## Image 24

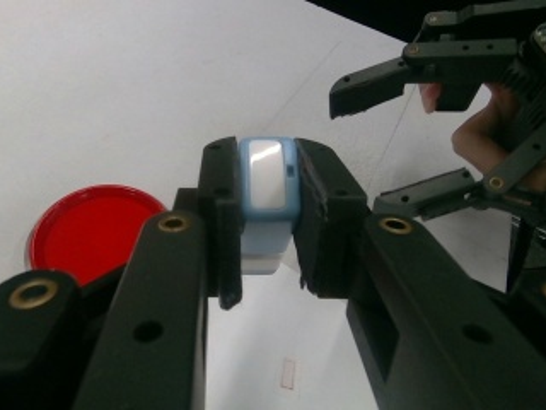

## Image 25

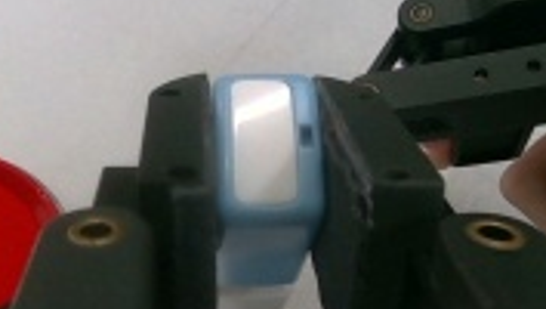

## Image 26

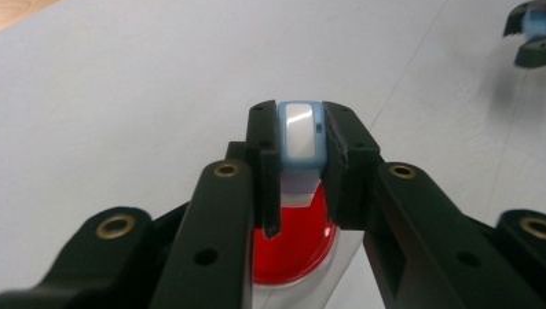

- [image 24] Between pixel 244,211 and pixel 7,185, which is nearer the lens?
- Pixel 244,211 is nearer.
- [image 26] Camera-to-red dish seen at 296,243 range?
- Around 16.1 centimetres.
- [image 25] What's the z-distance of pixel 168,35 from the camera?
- About 27.7 centimetres from the camera.
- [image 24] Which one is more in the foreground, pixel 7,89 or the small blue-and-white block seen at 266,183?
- The small blue-and-white block seen at 266,183 is closer to the camera.
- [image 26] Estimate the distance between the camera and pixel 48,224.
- Its depth is about 17.2 centimetres.
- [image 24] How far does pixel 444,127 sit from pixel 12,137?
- approx 35.6 centimetres
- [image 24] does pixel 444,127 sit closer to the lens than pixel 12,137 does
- no
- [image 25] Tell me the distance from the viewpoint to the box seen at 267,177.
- That's 10.1 centimetres.
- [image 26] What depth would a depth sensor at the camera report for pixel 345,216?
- 9.1 centimetres.
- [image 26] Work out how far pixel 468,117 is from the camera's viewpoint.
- Around 23.2 centimetres.
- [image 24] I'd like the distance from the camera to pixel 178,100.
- 29.3 centimetres.
